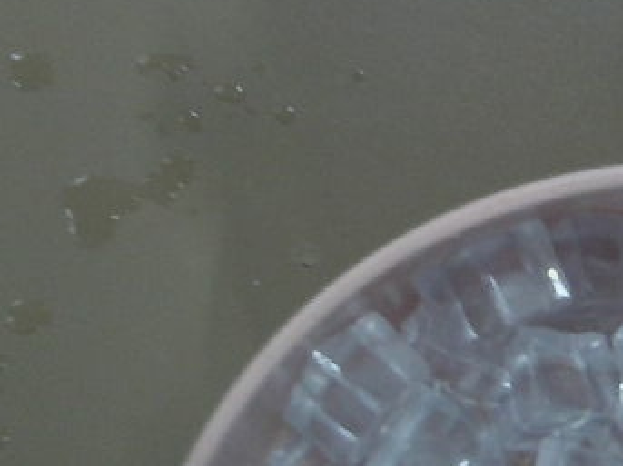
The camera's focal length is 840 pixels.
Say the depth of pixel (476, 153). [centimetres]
23.6 centimetres or so.

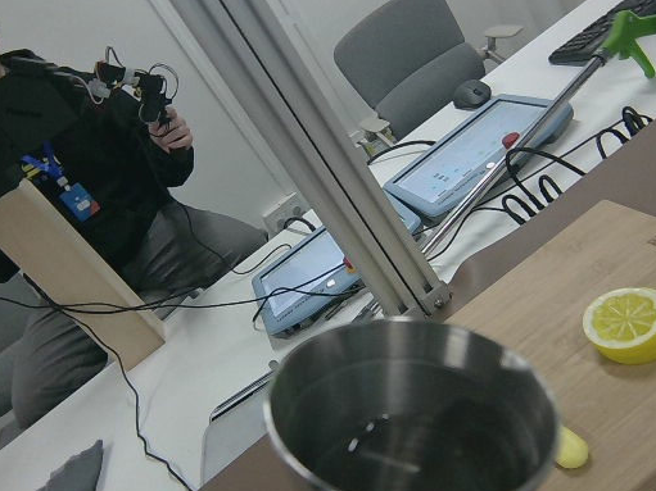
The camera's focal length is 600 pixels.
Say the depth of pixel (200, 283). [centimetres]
134.7 centimetres or so.

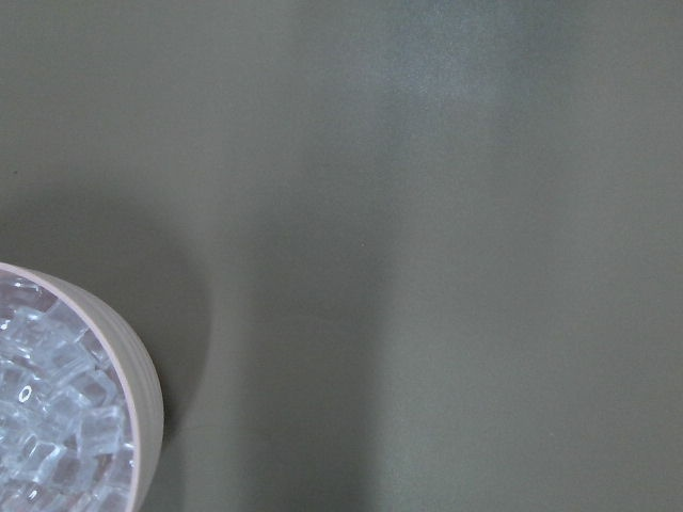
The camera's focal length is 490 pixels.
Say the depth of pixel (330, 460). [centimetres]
33.7 centimetres or so.

